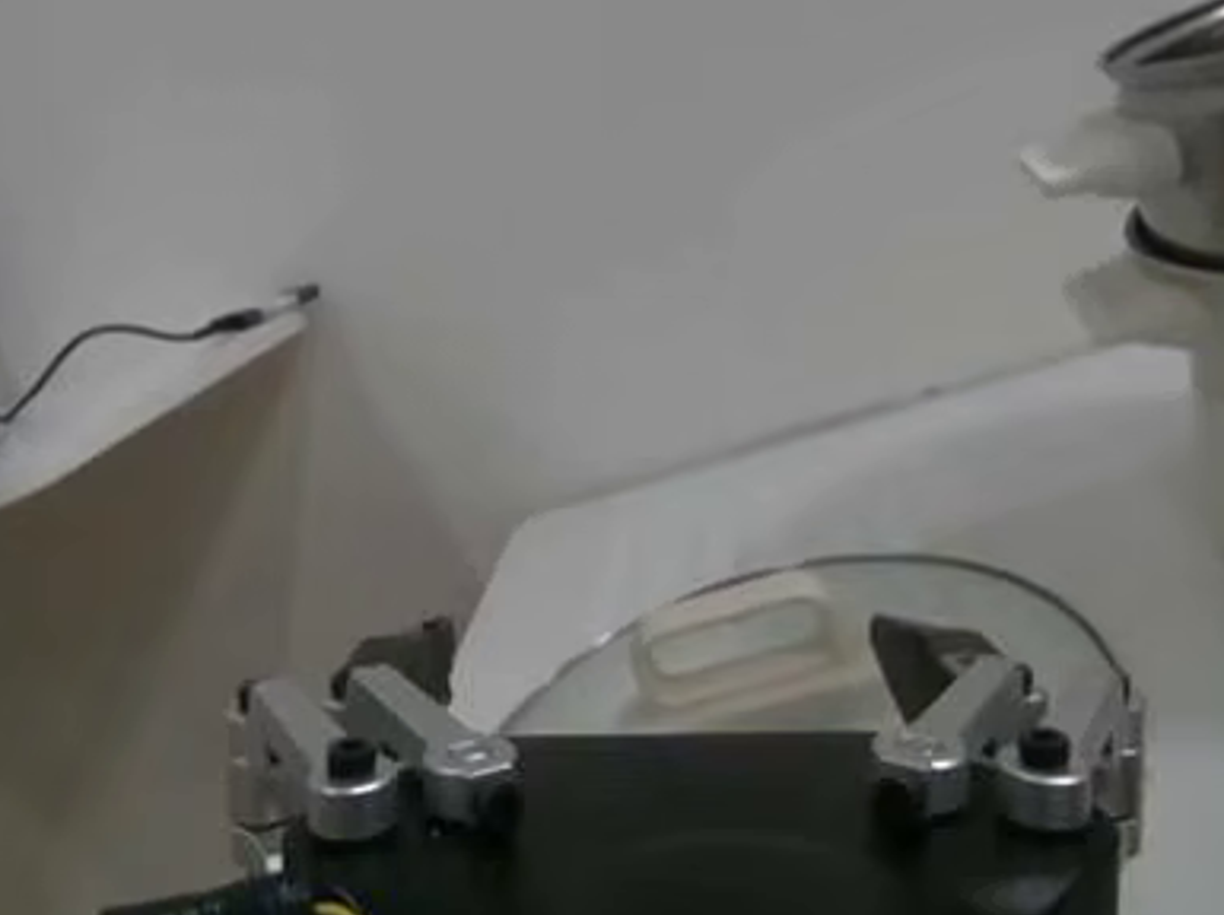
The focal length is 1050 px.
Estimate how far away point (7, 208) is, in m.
0.79
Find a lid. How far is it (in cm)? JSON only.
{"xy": [767, 656], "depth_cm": 42.2}
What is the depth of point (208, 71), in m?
0.74
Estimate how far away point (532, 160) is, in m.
0.73
